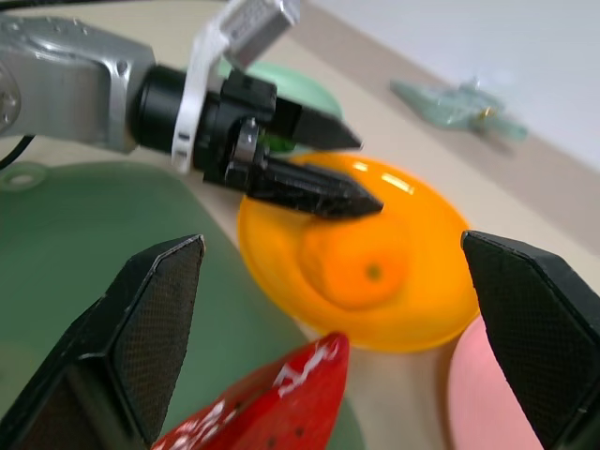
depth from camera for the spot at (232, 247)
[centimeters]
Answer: 26.1 centimeters or so.
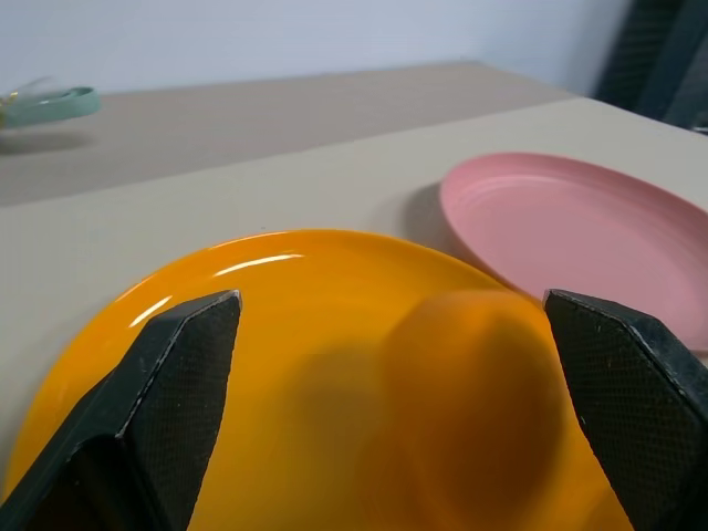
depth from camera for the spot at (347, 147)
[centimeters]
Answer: 36.6 centimeters or so.
